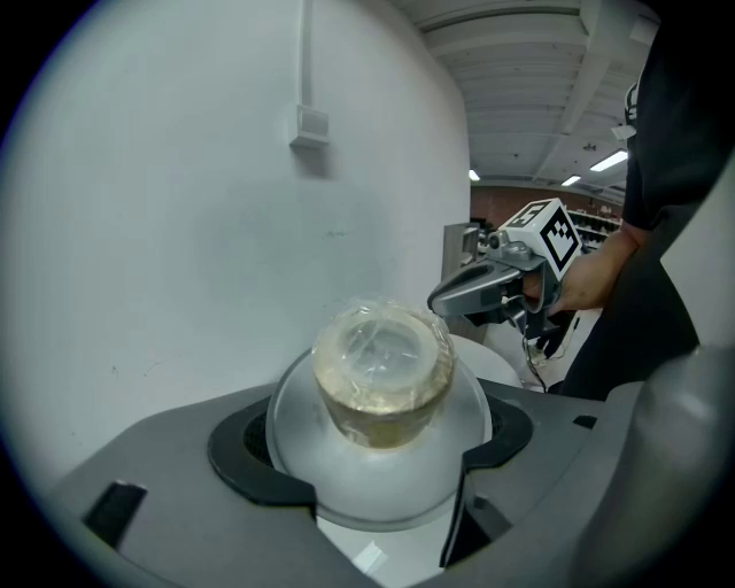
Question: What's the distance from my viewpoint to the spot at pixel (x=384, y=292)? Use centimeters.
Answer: 70.8 cm

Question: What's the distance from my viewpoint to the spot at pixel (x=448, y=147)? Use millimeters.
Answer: 957 mm

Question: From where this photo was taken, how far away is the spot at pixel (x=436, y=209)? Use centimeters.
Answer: 96.5 cm

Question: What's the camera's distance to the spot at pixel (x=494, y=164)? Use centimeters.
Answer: 331.7 cm

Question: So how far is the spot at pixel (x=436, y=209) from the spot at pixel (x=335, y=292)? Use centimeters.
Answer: 85.7 cm

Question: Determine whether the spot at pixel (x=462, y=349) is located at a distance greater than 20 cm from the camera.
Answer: yes

